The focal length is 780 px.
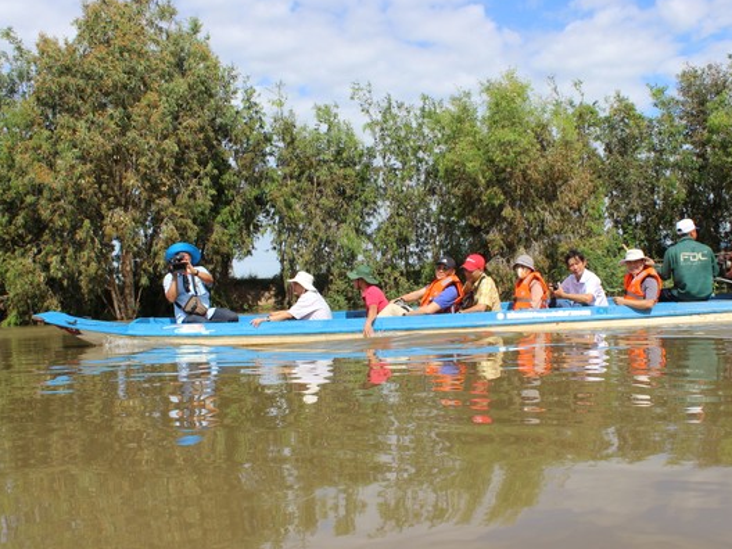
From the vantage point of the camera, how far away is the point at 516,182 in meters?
21.9

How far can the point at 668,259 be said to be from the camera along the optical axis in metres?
10.7

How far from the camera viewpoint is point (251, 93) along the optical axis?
914 inches

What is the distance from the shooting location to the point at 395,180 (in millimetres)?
23485

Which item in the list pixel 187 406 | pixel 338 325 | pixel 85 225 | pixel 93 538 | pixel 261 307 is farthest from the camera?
pixel 261 307

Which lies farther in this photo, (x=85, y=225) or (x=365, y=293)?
(x=85, y=225)

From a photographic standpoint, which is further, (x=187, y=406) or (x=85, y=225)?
(x=85, y=225)

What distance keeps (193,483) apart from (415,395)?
6.92ft

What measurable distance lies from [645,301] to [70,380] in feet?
22.7

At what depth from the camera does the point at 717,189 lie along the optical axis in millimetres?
25826

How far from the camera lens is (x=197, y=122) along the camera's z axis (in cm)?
2147

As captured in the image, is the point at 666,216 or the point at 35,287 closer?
the point at 35,287

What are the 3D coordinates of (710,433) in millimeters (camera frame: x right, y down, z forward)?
(1531, 705, 3439)

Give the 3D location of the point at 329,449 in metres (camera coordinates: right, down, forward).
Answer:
(-0.16, 0.78, 3.49)

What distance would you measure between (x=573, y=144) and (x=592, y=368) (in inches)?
702

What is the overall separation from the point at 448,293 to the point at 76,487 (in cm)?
740

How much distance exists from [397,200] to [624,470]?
818 inches

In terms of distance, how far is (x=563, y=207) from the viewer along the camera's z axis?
871 inches

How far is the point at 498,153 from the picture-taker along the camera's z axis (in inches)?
845

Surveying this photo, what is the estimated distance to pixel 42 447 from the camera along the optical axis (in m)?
3.84

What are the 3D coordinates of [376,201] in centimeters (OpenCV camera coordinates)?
(32, -220, 2354)

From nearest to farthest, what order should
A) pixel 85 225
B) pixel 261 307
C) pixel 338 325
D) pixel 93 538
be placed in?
pixel 93 538 < pixel 338 325 < pixel 85 225 < pixel 261 307

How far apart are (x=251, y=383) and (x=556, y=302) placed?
20.8ft
